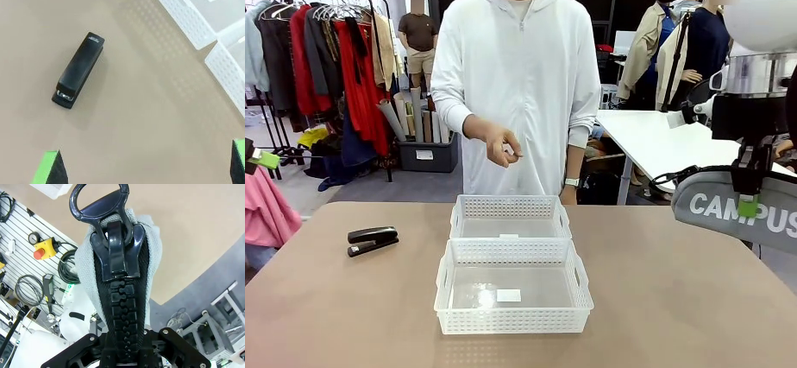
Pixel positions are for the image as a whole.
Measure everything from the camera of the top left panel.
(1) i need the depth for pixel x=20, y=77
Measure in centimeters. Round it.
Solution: 45cm
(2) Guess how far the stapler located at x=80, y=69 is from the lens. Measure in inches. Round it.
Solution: 17in
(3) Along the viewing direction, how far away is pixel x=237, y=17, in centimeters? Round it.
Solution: 61cm
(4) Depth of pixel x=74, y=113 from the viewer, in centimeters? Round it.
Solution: 45cm
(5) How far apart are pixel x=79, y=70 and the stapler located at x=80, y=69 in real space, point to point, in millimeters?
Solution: 3mm
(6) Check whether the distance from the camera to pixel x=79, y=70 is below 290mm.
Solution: No
